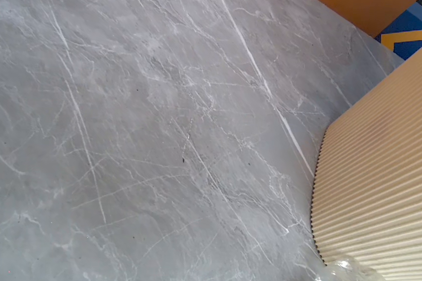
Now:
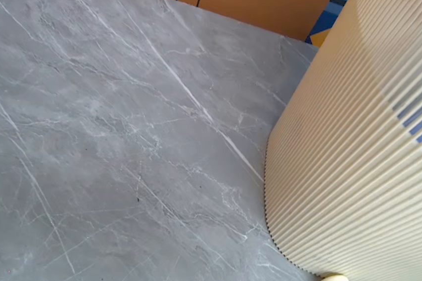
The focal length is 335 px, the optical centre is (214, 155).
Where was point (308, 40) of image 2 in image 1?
[378, 39]
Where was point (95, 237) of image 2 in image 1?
[132, 189]
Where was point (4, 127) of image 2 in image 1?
[54, 41]
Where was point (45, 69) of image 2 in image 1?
out of view
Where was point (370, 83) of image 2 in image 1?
out of view
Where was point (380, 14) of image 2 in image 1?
out of view
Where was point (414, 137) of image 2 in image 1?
out of view
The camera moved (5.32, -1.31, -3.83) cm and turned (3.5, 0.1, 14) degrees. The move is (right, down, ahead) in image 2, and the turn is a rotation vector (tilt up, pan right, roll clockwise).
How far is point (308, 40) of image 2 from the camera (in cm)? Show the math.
Match in image 1: (378, 39)
Lens distortion: small, but non-square pixels can throw off triangulation
Estimated depth ≈ 60.5 cm
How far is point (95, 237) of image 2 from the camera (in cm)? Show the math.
Match in image 1: (132, 189)
Lens distortion: small, but non-square pixels can throw off triangulation
Estimated depth ≈ 30.8 cm
